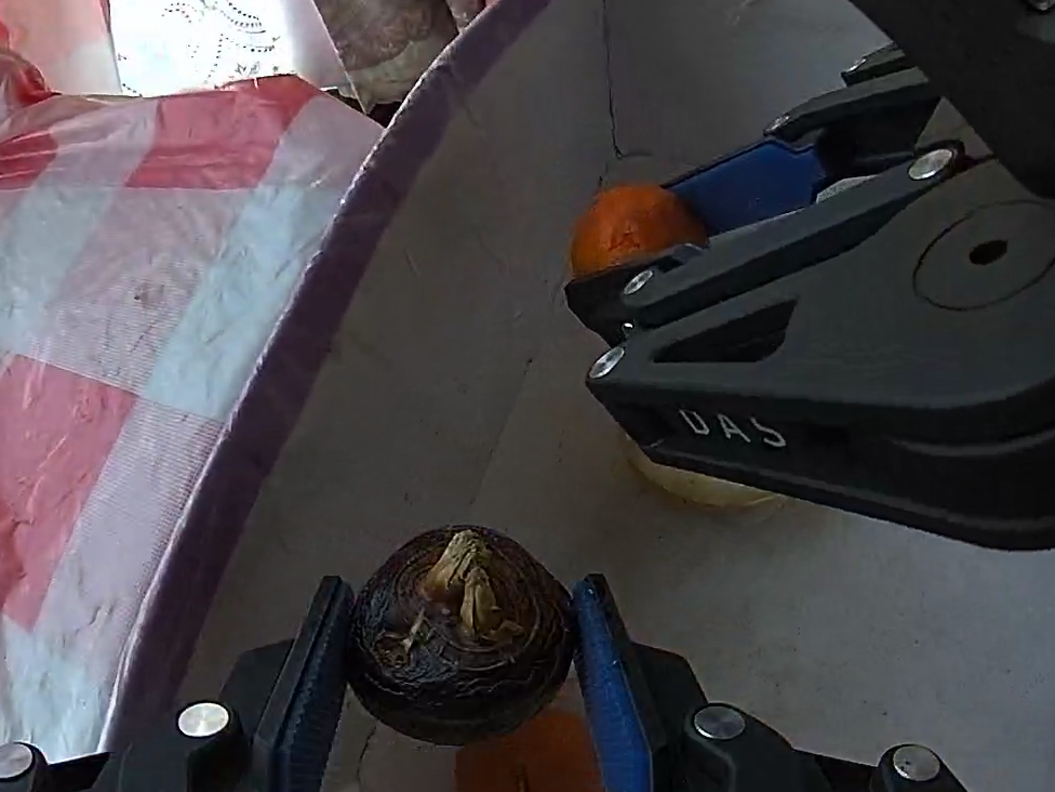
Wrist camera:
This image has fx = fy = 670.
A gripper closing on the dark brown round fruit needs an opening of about 3.8 cm.
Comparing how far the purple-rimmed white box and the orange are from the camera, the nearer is the purple-rimmed white box.
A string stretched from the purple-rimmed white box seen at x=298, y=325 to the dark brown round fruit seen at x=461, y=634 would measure 6.5 cm.
